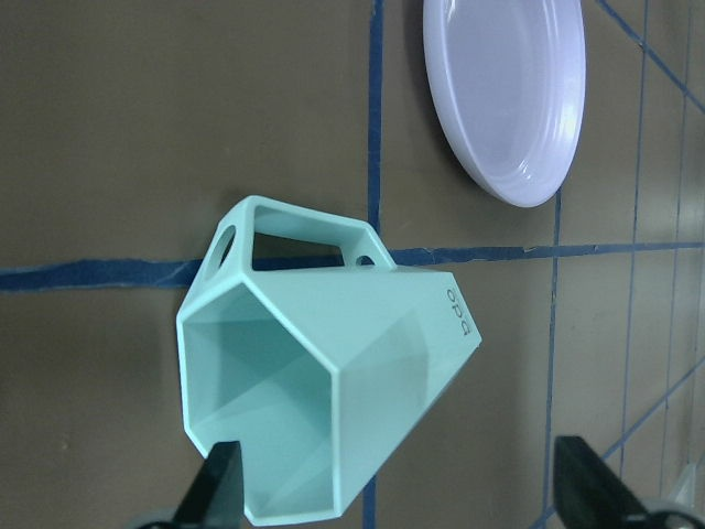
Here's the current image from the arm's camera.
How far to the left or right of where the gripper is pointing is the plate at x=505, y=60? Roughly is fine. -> 3 in right.
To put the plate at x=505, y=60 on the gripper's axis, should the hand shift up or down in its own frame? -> Up.
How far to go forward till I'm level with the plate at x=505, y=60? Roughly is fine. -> 8 in.
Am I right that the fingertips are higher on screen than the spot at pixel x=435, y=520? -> Yes.
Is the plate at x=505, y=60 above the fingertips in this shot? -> Yes.
